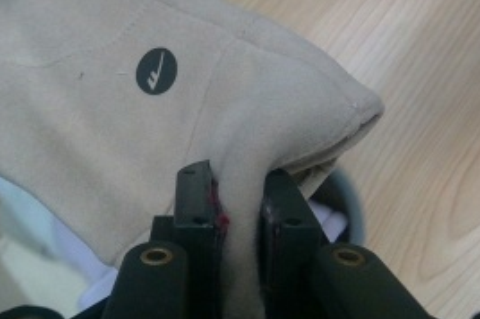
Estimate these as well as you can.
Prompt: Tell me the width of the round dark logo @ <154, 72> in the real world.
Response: About 1.4 cm.

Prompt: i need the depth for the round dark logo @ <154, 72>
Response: Approximately 13.3 cm.

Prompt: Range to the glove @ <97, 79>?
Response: It's about 13.4 cm away.

